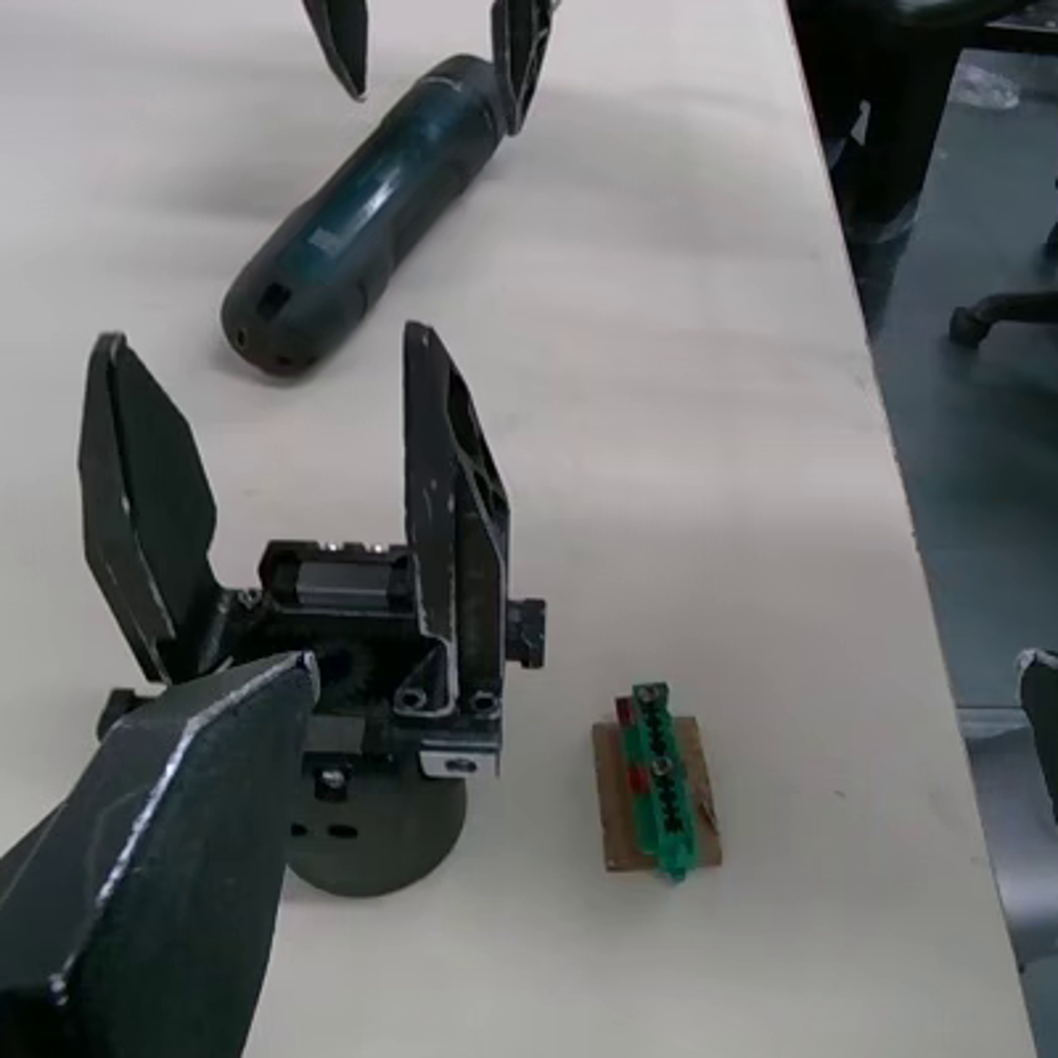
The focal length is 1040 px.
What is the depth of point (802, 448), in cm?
33.2
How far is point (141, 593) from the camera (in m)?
0.17
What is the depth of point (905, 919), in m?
0.24
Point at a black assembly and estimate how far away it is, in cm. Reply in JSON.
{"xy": [382, 744], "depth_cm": 19.3}
